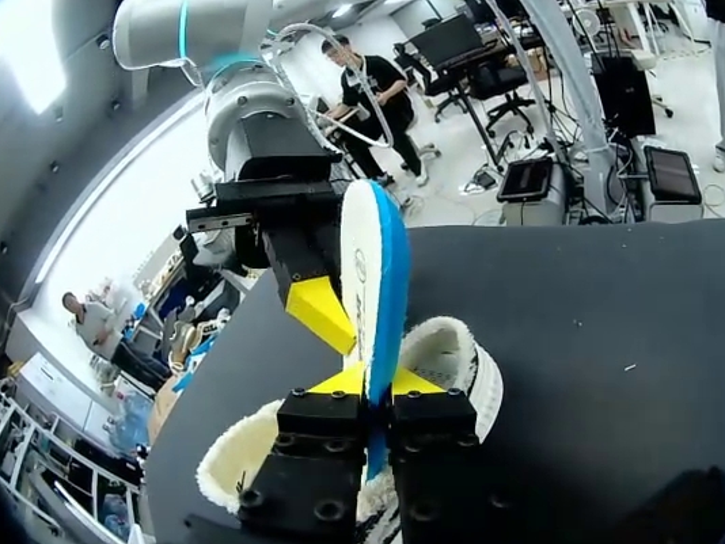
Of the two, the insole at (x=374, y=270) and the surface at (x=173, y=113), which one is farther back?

The surface at (x=173, y=113)

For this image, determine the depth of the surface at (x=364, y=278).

About 10.2 cm

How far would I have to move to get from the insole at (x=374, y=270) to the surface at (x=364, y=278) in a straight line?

About 1.0 cm

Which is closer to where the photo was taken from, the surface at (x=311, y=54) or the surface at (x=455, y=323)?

The surface at (x=455, y=323)

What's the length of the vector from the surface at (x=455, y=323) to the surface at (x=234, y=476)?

About 15.2 cm

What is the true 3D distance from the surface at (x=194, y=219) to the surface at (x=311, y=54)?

About 571.2 cm

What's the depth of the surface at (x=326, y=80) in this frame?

About 418.2 cm

